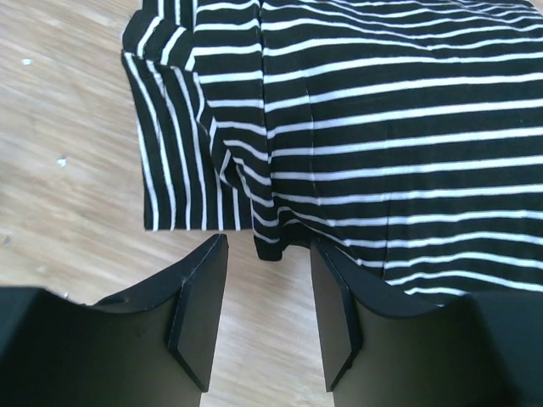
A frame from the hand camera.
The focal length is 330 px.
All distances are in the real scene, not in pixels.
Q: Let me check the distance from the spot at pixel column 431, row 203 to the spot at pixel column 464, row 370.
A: roughly 9.1 centimetres
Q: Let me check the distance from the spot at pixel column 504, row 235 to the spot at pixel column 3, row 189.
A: roughly 24.7 centimetres
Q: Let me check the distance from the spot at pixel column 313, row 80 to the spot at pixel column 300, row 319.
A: roughly 13.8 centimetres
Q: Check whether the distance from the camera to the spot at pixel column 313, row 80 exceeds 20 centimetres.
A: No
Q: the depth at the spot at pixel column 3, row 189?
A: Depth: 18.5 centimetres.
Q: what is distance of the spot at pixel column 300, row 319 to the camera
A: Looks like 19.7 centimetres.
